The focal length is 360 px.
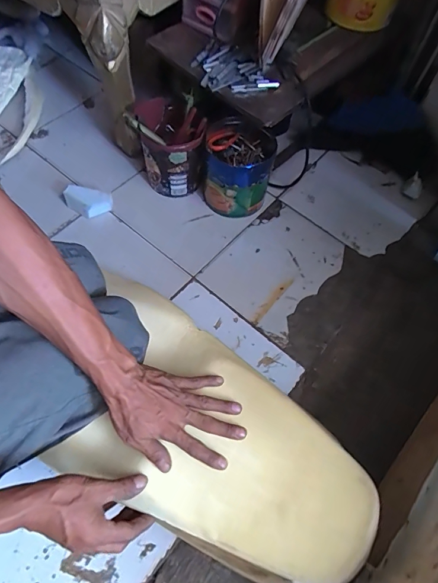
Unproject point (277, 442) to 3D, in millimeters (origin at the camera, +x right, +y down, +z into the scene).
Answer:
(77, 201, 483)

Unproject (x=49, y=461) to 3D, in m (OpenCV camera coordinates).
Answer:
(-0.240, 0.240, 0.513)

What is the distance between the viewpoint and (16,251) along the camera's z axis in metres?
0.34

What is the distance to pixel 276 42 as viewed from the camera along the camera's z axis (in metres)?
0.63

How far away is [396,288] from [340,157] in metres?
0.39

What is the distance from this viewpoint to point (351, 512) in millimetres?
428

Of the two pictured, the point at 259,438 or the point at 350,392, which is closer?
the point at 259,438

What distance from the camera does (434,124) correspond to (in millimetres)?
842

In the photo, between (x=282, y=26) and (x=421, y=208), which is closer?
(x=282, y=26)

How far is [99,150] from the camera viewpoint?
92.0 cm

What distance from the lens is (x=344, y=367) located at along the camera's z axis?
27.85 inches

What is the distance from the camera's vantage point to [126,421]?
0.44m

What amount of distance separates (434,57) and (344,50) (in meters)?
0.18

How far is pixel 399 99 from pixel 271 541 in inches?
35.68

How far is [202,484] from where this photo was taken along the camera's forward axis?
461 mm

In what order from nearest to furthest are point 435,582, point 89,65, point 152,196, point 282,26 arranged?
point 435,582 → point 282,26 → point 152,196 → point 89,65

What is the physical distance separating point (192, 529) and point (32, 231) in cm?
38.7

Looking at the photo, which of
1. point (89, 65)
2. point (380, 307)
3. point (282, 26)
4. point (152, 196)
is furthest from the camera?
point (89, 65)

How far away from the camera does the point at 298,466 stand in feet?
1.53

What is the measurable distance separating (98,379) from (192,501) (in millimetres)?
194

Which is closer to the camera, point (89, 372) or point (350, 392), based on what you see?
point (89, 372)

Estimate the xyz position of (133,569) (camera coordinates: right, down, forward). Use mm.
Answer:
(-128, 415, 541)

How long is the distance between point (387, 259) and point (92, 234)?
0.68 m
